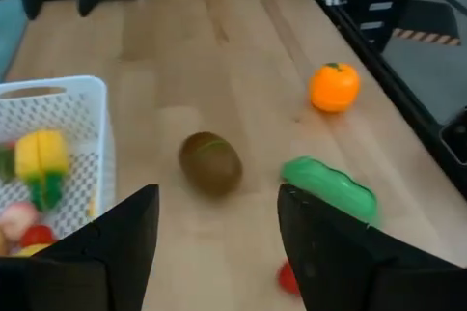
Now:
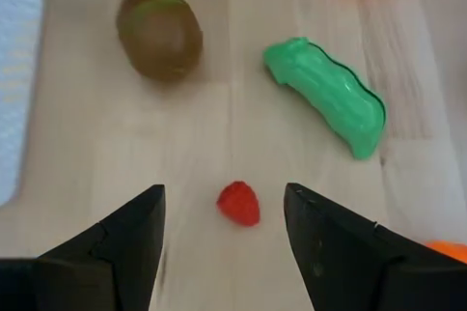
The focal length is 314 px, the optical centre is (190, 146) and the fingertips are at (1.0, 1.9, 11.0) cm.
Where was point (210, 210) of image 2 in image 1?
[270, 287]
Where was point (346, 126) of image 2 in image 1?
[352, 210]
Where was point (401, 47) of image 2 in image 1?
[368, 157]
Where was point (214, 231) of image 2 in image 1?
[276, 303]
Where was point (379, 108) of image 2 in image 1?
[371, 197]
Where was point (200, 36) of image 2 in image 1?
[240, 162]
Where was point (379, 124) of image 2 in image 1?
[373, 207]
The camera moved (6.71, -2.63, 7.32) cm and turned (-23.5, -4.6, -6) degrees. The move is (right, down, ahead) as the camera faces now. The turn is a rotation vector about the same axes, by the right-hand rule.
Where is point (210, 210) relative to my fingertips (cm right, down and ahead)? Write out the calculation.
Same point in image 1: (270, 287)
Lens distortion: small
Without the rotation = (270, 287) rotated by (23.5, 4.6, 6) degrees = (281, 159)
Disparity in x = 281 - 210 = 71 px
Pixels from centre = 281 - 190 = 91 px
Depth = (focal length × move right - pixels from centre × move ahead) / disparity = (314 × 6.71 - 91 × 7.32) / 71 = (2106.94 - 666.12) / 71 = 1440.82 / 71 = 20.3 cm
Right of the camera = (x - centre x) × depth / focal length = (210 - 190) × 20.3 / 314 = 1.3 cm
Down from the camera = (y - centre y) × depth / focal length = (210 - 146) × 20.3 / 314 = 4.1 cm
Offset = (right, down, depth) - fingertips = (1.3, 4.1, 20.3) - (1.0, 1.9, 11.0) = (0.3, 2.2, 9.3) cm
Between the fingers? no
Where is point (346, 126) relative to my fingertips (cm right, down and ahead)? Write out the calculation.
Same point in image 1: (352, 210)
Lens distortion: small
Without the rotation = (352, 210) rotated by (23.5, 4.6, 6) degrees = (383, 98)
Disparity in x = 383 - 346 = 37 px
Pixels from centre = 383 - 190 = 193 px
Depth = (focal length × move right - pixels from centre × move ahead) / disparity = (314 × 6.71 - 193 × 7.32) / 37 = (2106.94 - 1412.76) / 37 = 694.18 / 37 = 18.8 cm
Right of the camera = (x - centre x) × depth / focal length = (346 - 190) × 18.8 / 314 = 9.3 cm
Down from the camera = (y - centre y) × depth / focal length = (126 - 146) × 18.8 / 314 = -1.2 cm
Offset = (right, down, depth) - fingertips = (9.3, -1.2, 18.8) - (1.0, 1.9, 11.0) = (8.3, -3.1, 7.8) cm
Between the fingers? no
